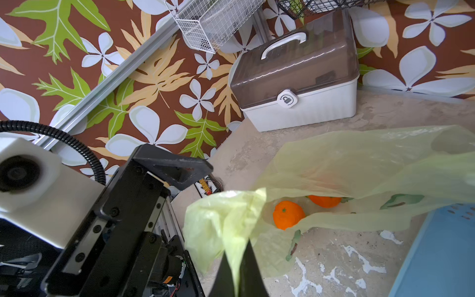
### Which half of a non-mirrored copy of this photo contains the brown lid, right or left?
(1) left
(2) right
2

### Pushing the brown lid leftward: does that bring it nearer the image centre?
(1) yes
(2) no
1

